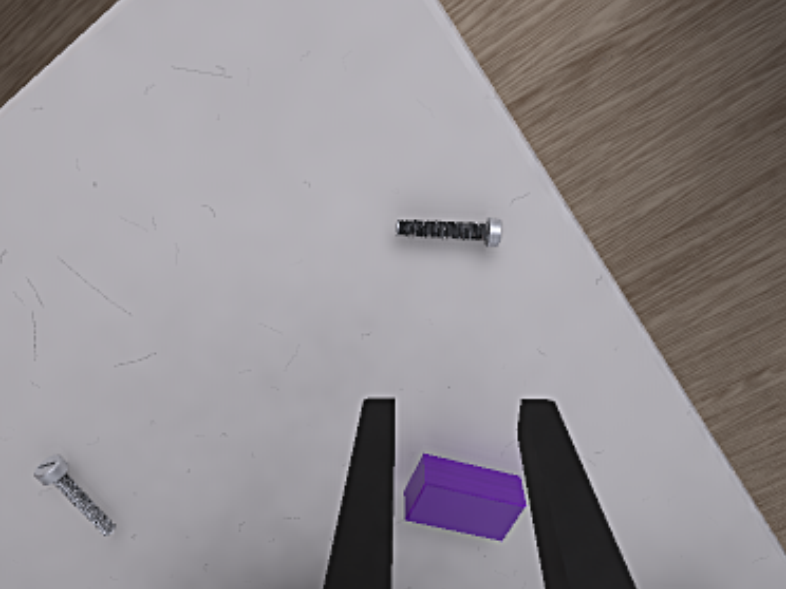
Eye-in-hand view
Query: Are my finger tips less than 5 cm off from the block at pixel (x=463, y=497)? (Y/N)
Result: N
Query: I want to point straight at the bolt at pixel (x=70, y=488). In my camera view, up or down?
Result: down
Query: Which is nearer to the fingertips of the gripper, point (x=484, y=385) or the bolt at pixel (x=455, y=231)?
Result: the bolt at pixel (x=455, y=231)
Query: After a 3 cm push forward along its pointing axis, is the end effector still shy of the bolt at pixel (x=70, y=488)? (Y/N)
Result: Y
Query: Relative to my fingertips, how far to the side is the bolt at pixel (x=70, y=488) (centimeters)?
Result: left: 12.3 cm
